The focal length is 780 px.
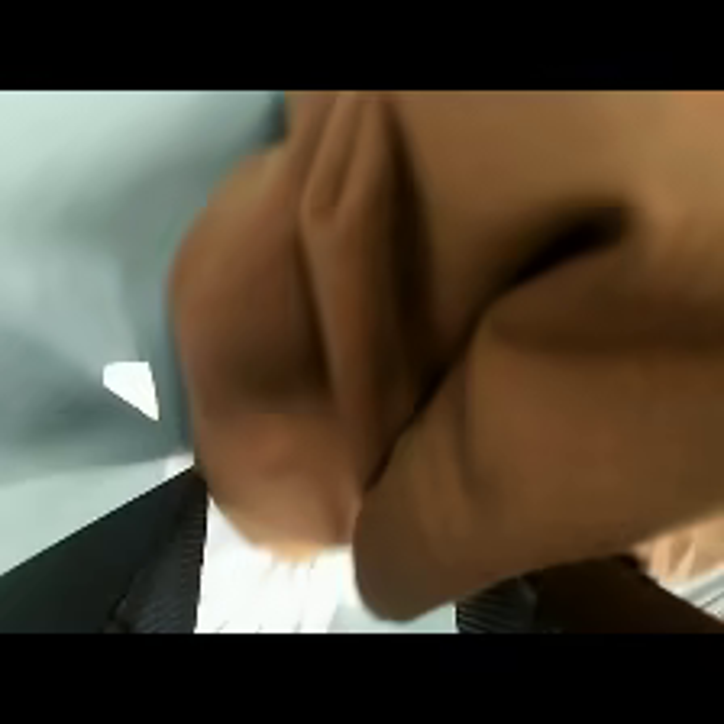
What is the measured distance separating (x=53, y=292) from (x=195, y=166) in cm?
3.3

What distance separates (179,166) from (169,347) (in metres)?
0.04

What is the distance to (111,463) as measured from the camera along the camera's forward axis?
160mm

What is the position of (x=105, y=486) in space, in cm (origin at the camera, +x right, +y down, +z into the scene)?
(-4.9, 2.3, 16.2)

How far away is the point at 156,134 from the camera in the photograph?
12.8 cm

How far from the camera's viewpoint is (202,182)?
13.7 cm

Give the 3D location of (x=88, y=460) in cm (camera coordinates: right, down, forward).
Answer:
(-5.0, 1.7, 15.7)

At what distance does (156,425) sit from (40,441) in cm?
2.3

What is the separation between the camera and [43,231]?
12.6 centimetres

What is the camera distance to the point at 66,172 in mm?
123

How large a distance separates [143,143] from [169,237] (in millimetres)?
18

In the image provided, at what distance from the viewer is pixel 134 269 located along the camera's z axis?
0.455 ft

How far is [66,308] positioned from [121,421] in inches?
1.15

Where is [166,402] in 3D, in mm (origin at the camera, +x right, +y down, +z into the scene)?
(-35, 6, 159)

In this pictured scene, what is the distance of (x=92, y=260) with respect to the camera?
5.26 inches

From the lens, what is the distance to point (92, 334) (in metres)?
0.14

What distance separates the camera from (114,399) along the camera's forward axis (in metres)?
0.15
